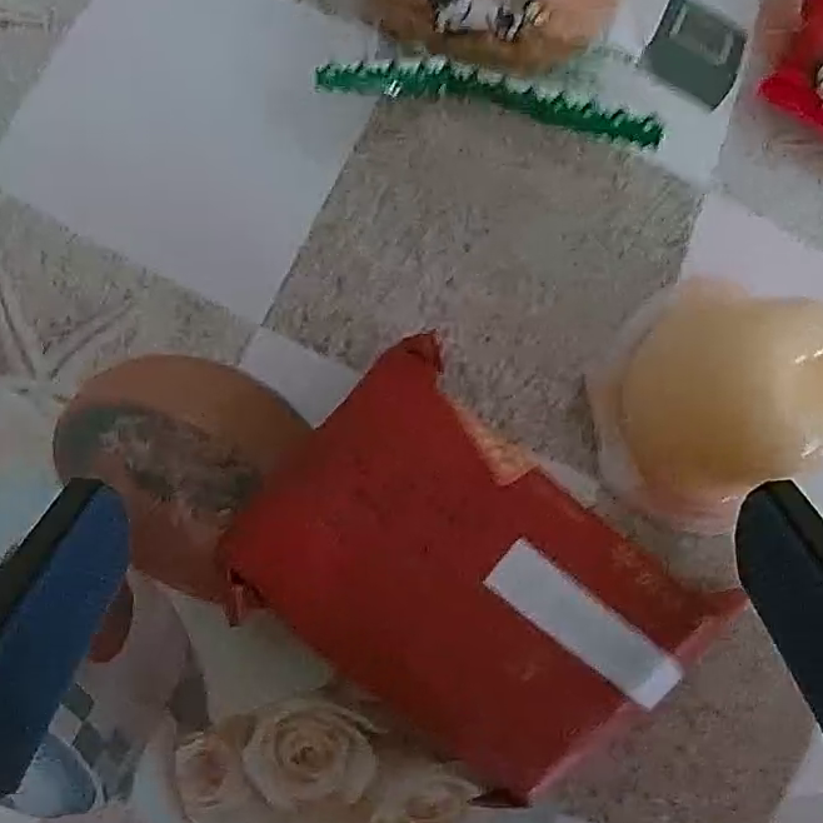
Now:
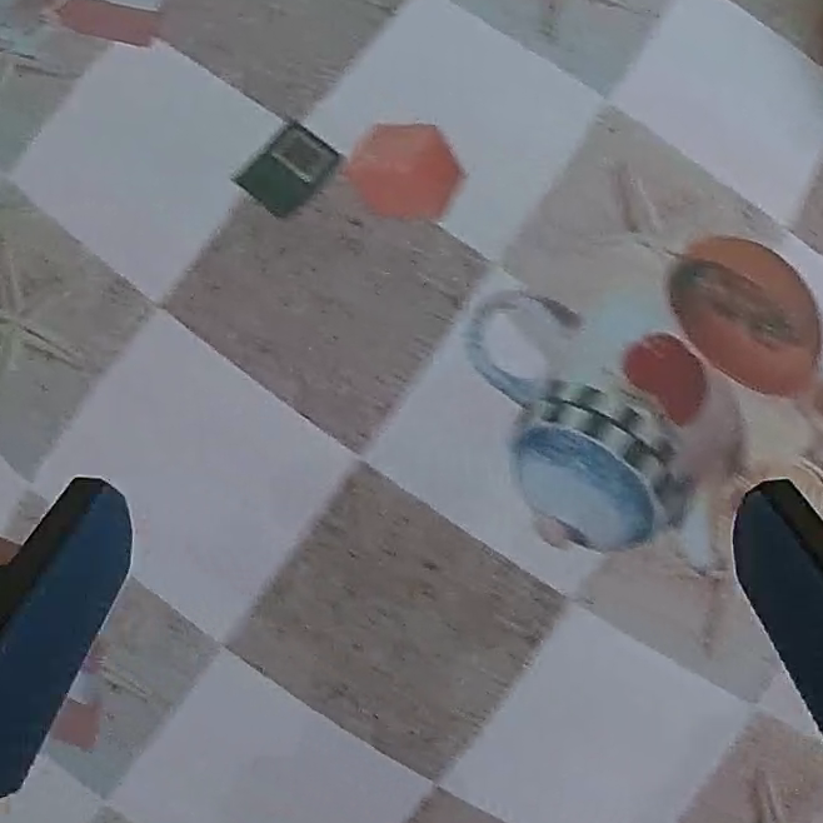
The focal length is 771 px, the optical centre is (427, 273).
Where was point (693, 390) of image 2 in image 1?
[111, 607]
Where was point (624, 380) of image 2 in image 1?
hidden
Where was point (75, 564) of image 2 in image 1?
on the gripper
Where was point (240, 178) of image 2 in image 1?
out of view
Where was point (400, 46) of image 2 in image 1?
out of view
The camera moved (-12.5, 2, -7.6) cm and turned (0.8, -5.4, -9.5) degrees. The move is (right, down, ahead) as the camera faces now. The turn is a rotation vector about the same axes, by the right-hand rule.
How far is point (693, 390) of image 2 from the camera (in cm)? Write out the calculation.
Same point in image 1: (111, 607)
Lens distortion: too large to triangulate
Depth ≈ 19.8 cm
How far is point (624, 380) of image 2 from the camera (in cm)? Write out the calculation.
Same point in image 1: hidden, so can't triangulate
Depth ≈ 19.8 cm
